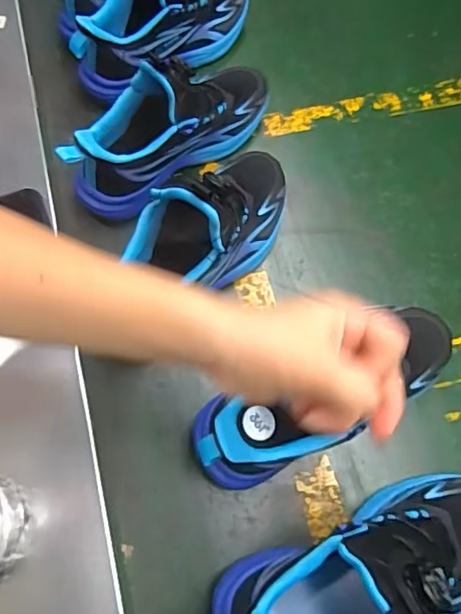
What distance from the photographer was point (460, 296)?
1.890ft

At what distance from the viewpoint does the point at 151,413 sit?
1.675 ft

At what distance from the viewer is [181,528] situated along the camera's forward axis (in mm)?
491

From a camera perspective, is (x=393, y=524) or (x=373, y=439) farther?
(x=373, y=439)

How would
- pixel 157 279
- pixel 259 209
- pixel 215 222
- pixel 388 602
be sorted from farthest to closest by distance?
pixel 259 209, pixel 215 222, pixel 388 602, pixel 157 279

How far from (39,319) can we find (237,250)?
23.9 cm

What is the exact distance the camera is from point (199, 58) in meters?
0.622

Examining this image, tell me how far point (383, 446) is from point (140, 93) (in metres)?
0.393

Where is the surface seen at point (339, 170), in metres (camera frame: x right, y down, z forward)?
(0.117, -0.156, 0.608)

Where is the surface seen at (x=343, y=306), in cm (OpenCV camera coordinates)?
(5.8, -0.4, 30.2)

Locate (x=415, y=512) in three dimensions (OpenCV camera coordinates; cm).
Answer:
(13.0, 14.1, 44.5)

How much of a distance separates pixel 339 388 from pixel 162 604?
284 millimetres

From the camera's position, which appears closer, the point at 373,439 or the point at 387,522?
the point at 387,522

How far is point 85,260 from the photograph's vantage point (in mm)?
300

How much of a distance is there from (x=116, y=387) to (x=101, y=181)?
0.194 meters

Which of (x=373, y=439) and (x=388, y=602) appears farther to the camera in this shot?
(x=373, y=439)

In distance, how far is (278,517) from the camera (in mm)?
501

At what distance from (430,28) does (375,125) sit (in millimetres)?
177

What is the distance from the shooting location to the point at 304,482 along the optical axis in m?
0.510

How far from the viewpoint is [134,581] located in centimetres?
47.7

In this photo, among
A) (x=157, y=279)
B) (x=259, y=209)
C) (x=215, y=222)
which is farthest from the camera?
(x=259, y=209)

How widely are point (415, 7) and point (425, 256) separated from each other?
0.361m

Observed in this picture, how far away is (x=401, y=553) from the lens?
0.395 m
